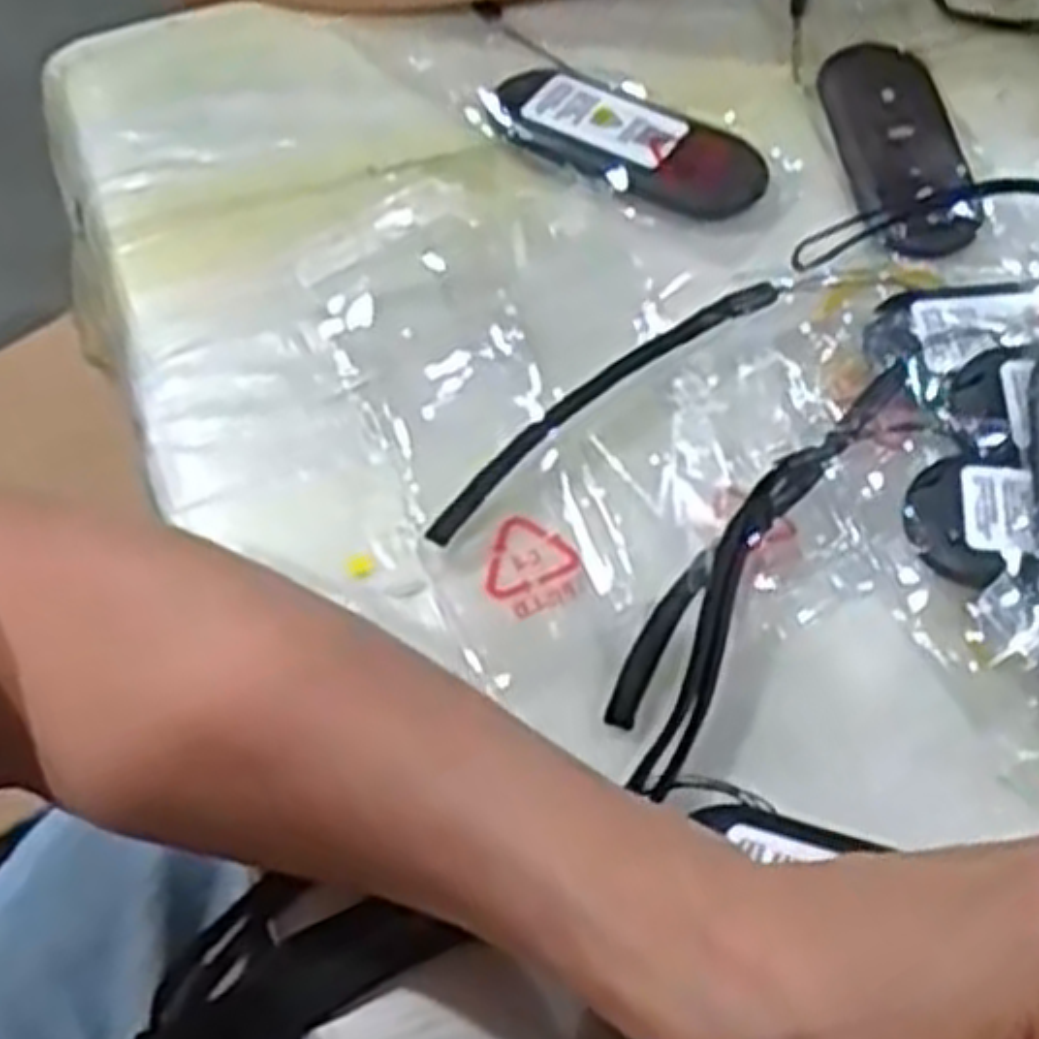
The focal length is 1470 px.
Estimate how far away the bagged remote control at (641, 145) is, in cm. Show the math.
Opposite edges: (483, 88), (763, 197)
Actual span parallel to the image plane ≈ 9.5 cm
Apparent span = √((763 − 483)² + (197 − 88)²) = 300 px
Distance = focal length × actual span / apparent span = 1470 × 9.5 / 300 = 46.5 cm
